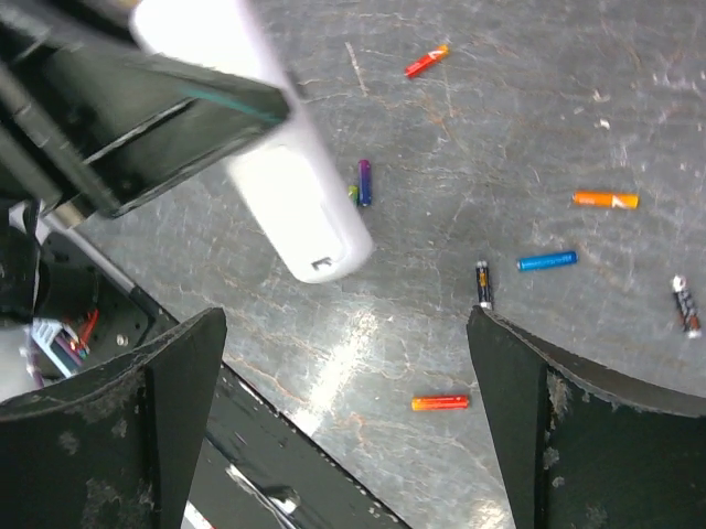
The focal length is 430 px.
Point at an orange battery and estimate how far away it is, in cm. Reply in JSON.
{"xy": [599, 198], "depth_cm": 32.5}
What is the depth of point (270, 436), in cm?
38.0
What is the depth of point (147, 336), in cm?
44.2
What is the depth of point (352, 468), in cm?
35.3
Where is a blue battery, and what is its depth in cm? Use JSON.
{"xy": [565, 258], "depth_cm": 32.4}
